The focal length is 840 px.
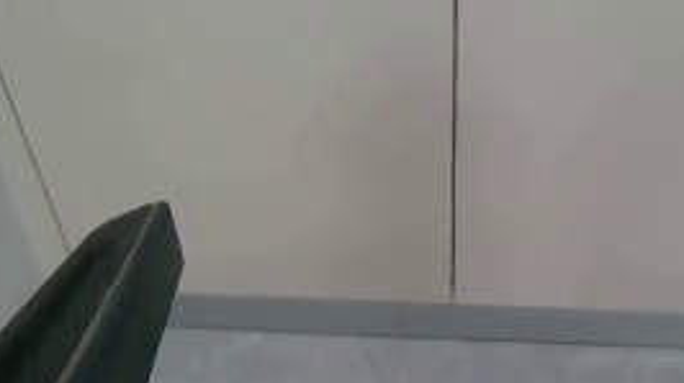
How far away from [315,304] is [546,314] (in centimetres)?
26.8

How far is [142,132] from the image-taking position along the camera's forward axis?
79.6cm

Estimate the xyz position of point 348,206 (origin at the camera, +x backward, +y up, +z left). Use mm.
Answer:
(-821, -16, -7)

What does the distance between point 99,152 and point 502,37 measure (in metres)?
0.392

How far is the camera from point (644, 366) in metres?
0.932

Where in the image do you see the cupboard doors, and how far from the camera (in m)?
(471, 24), 0.683 m

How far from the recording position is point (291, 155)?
0.791m

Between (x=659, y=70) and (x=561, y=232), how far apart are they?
19.5cm

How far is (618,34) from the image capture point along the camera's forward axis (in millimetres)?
668

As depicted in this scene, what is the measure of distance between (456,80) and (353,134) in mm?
109

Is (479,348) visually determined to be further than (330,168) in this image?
Yes

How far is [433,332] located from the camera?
0.989m

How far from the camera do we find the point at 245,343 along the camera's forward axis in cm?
100.8

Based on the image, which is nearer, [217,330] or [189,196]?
[189,196]

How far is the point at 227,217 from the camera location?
2.791 feet

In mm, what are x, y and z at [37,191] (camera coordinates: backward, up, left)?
(-859, -2, 298)

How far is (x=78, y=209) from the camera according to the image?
0.868 metres
